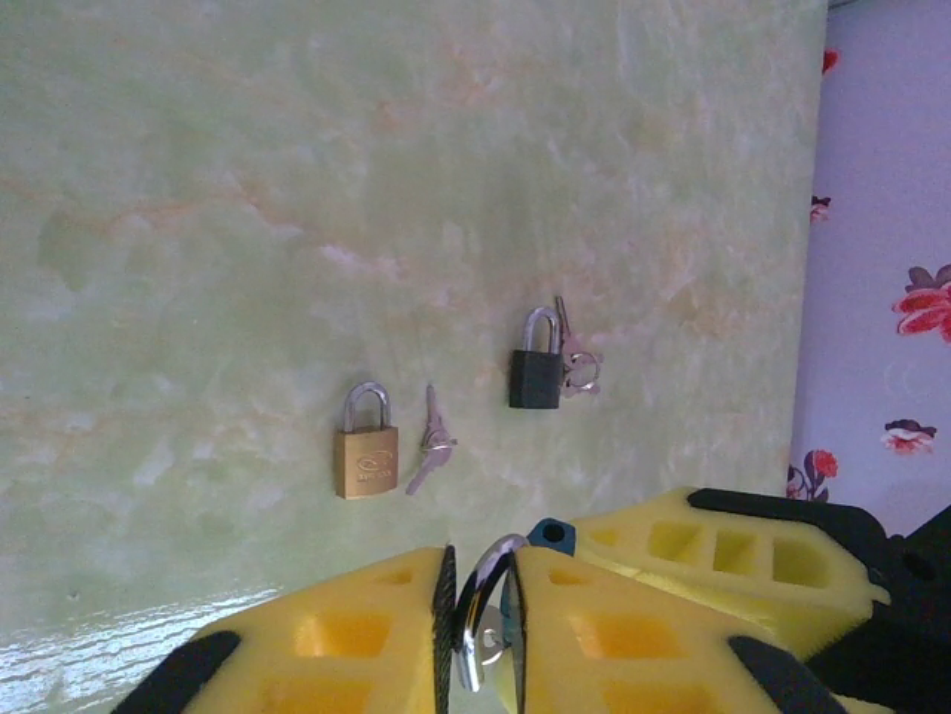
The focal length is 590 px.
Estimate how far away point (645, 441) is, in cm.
39.0
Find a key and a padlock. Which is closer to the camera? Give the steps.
Key: pixel (437, 442), depth ≈ 25.0 cm
Padlock: pixel (364, 452), depth ≈ 21.7 cm
Depths: 21.7 < 25.0
Answer: padlock
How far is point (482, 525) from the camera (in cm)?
27.8
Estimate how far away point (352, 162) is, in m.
0.22
